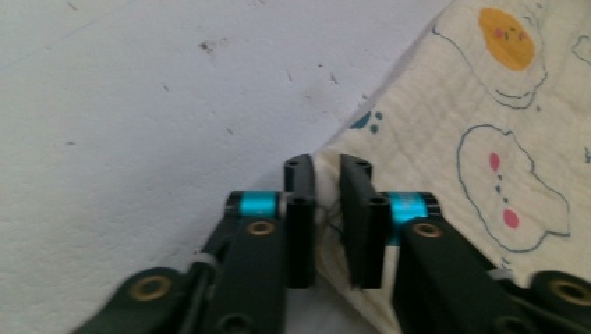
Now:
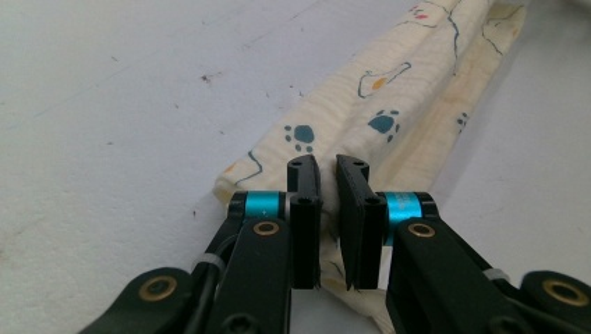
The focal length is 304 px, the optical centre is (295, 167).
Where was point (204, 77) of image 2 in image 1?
[203, 44]
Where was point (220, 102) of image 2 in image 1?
[227, 84]
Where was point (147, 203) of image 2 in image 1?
[128, 240]
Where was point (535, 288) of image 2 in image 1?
on the gripper
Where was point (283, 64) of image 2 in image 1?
[310, 32]
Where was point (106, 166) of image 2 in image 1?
[67, 180]
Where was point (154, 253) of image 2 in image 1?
hidden
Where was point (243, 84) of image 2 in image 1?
[257, 58]
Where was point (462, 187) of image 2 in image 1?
[525, 217]
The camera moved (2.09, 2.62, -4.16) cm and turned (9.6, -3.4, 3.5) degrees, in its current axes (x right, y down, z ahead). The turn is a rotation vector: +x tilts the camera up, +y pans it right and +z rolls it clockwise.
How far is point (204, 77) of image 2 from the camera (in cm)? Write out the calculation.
Same point in image 1: (203, 44)
Lens distortion: small
Without the rotation = (203, 44) rotated by (-9.6, 3.4, -3.5) degrees = (221, 106)
Shift in y = 106 - 77 = 29 px
Pixels from centre = 106 - 167 = -61 px
Depth = (focal length · move down - pixels from centre · move ahead) / shift = (304 · 2.62 - (-61) · (-4.16)) / 29 = (796.48 - 253.76) / 29 = 542.72 / 29 = 18.7 cm
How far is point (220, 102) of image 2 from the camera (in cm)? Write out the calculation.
Same point in image 1: (227, 84)
Lens distortion: small
Without the rotation = (227, 84) rotated by (-9.6, 3.4, -3.5) degrees = (244, 141)
Shift in y = 141 - 102 = 39 px
Pixels from centre = 141 - 167 = -26 px
Depth = (focal length · move down - pixels from centre · move ahead) / shift = (304 · 2.62 - (-26) · (-4.16)) / 39 = (796.48 - 108.16) / 39 = 688.32 / 39 = 17.6 cm
